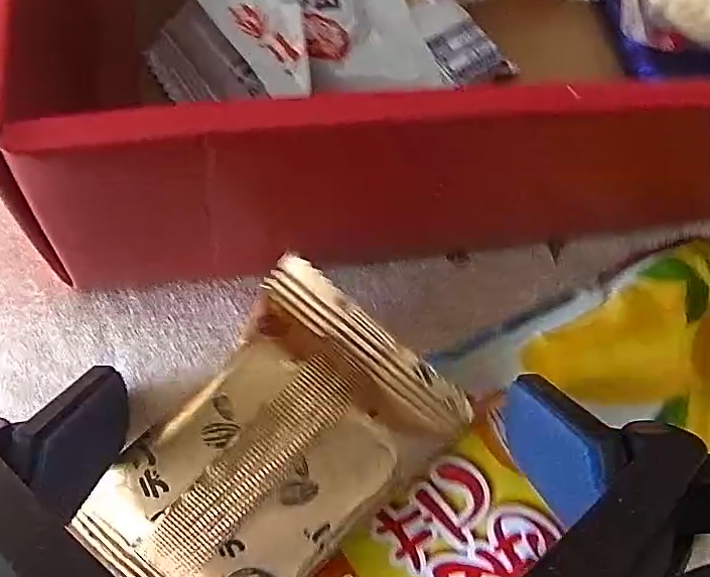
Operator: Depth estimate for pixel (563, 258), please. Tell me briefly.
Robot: Relative to the camera, pixel (563, 258) sits at a depth of 18.4 centimeters.
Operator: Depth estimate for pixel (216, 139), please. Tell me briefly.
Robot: Relative to the camera, pixel (216, 139) sits at a depth of 10.8 centimeters.
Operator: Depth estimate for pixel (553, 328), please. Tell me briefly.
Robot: Relative to the camera, pixel (553, 328) sits at a depth of 17.2 centimeters.
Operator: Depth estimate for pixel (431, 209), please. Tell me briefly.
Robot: Relative to the camera, pixel (431, 209) sits at a depth of 14.8 centimeters.
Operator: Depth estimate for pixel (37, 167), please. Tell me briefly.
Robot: Relative to the camera, pixel (37, 167) sits at a depth of 10.6 centimeters.
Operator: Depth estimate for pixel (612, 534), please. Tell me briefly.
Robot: Relative to the camera, pixel (612, 534) sits at a depth of 7.6 centimeters.
